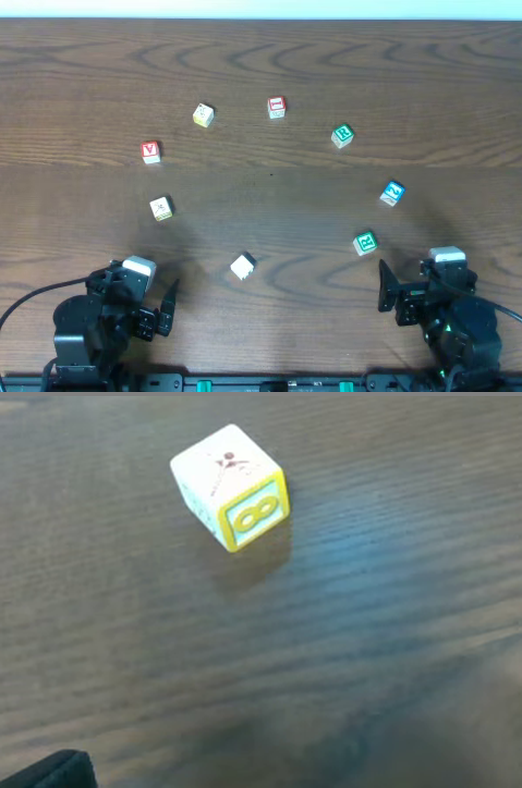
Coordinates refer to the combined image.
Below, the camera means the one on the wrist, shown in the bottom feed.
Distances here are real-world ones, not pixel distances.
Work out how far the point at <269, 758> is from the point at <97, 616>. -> The direct distance between the point at <269, 758> and the point at <97, 616> works out to 8.6 centimeters.
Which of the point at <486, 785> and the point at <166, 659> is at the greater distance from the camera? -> Between the point at <486, 785> and the point at <166, 659>, the object deeper in the scene is the point at <166, 659>.
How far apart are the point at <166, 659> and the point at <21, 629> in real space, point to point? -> Measured point to point, the point at <166, 659> and the point at <21, 629> are 5.7 centimeters apart.
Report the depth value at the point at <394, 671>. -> From where the picture was taken, the point at <394, 671> is about 19.6 centimeters away.
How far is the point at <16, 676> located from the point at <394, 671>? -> The actual distance between the point at <16, 676> and the point at <394, 671> is close to 13.4 centimeters.
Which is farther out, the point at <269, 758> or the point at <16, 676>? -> In terms of distance to the camera, between the point at <269, 758> and the point at <16, 676> the larger belongs to the point at <16, 676>.
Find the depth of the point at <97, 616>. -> The estimated depth of the point at <97, 616> from the camera is 22.5 centimeters.
